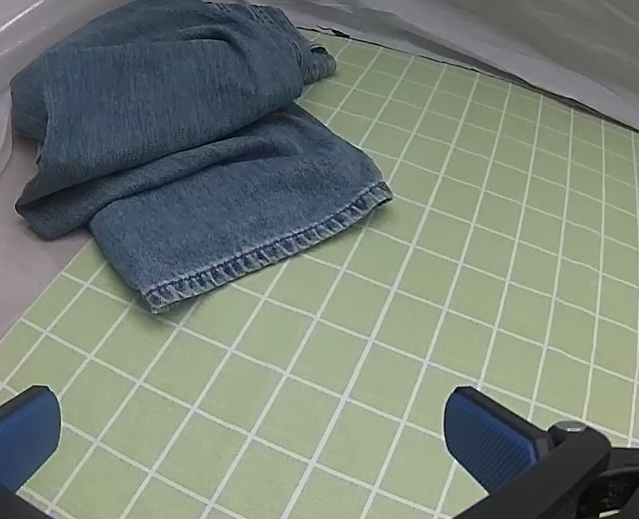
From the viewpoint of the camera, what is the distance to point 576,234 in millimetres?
463

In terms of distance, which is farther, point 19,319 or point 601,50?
point 601,50

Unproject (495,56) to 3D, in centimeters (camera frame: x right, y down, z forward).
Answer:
(20.4, -22.7, 61.2)

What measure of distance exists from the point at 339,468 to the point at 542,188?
0.321m

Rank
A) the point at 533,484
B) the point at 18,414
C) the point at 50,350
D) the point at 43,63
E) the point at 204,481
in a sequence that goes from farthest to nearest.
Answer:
the point at 43,63 > the point at 50,350 > the point at 204,481 > the point at 18,414 > the point at 533,484

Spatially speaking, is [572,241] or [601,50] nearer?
[572,241]

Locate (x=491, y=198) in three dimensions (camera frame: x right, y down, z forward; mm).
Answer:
(148, -52, 482)

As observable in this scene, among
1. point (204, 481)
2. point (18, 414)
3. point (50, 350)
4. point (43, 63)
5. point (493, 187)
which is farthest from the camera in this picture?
point (493, 187)

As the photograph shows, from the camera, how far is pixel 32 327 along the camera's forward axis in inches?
14.00

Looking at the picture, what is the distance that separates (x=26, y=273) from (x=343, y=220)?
23.9 cm

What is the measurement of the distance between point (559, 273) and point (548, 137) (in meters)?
0.190

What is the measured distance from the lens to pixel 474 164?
0.511 m

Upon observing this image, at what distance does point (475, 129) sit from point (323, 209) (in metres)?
0.209

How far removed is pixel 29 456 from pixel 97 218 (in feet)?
1.050

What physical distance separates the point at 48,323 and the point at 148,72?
8.88 inches

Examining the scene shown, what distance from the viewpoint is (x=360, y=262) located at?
0.418 m

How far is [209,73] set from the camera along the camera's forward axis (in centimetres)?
46.0

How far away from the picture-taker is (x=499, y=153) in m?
0.526

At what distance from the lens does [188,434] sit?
1.045 ft

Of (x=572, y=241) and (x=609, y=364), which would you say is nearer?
(x=609, y=364)

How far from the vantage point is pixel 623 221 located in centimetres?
48.2

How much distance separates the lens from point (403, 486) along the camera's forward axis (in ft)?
1.015

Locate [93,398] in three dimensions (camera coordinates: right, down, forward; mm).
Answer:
(-135, 85, 327)
